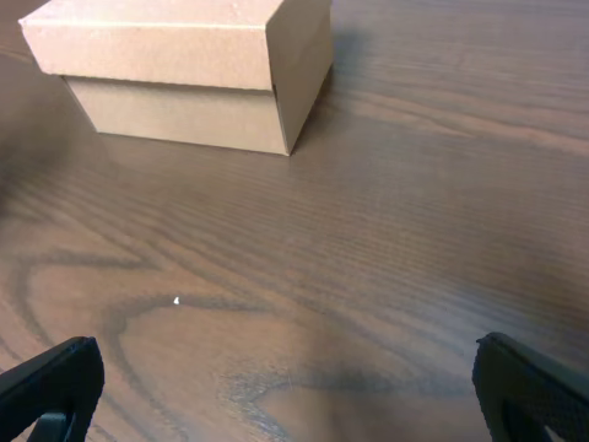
Which is further into the scene, pixel column 86, row 403 or pixel column 311, row 260?

Pixel column 311, row 260.

Is pixel column 546, row 155 farther from the camera than pixel column 69, row 160?

No.

Depth of pixel column 190, row 149 from the viewer?

Approximately 13.1 inches.

